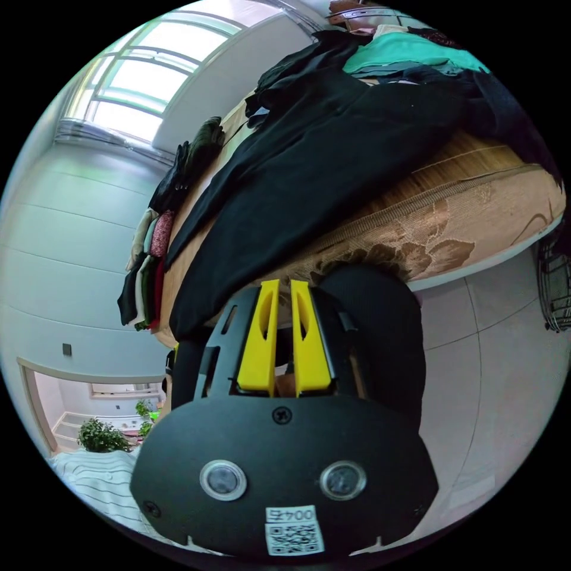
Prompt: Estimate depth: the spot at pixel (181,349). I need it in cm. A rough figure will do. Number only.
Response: 41

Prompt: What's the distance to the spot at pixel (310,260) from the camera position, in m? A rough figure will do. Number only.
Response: 0.22

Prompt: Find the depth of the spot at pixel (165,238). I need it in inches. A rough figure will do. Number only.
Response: 35

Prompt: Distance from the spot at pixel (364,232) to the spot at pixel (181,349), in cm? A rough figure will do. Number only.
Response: 52

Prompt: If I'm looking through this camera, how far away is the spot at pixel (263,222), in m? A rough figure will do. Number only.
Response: 0.26

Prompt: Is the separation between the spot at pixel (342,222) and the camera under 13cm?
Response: no

